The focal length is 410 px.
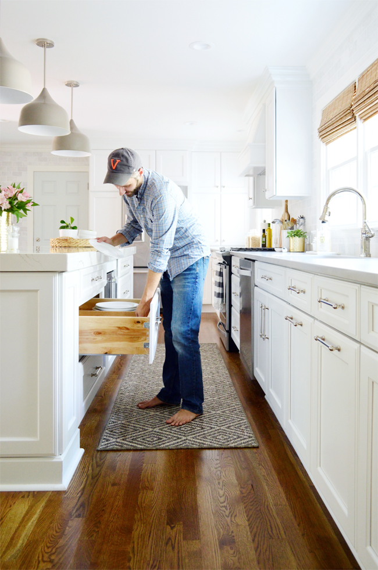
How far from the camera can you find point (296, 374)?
1.64m

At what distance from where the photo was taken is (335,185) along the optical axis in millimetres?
3158

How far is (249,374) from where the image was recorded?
2.71 meters

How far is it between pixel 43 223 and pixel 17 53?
3394 millimetres

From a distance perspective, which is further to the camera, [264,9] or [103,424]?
[264,9]

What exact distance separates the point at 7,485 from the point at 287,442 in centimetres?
119

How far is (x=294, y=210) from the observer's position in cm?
393

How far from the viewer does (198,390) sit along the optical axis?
2145 mm

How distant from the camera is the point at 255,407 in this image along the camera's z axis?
7.69 feet

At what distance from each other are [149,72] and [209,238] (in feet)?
9.15

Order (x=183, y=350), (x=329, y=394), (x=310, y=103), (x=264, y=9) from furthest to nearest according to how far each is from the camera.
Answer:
(x=310, y=103)
(x=264, y=9)
(x=183, y=350)
(x=329, y=394)

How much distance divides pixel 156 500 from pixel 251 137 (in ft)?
13.1

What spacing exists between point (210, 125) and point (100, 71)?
188cm

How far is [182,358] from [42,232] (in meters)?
5.18

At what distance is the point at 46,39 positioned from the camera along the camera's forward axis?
10.4 ft

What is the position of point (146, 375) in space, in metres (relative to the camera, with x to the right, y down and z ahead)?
(-0.30, 0.64, 2.93)

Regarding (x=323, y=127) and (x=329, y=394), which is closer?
(x=329, y=394)

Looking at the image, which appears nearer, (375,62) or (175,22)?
(375,62)

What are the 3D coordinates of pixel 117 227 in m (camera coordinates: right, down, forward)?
(-1.05, -0.84, 6.02)

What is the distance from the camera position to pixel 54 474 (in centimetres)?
152

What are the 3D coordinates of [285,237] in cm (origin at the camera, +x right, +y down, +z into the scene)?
(86, -43, 369)

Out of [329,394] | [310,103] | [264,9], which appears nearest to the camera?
[329,394]

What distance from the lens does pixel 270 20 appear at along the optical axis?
9.27 feet
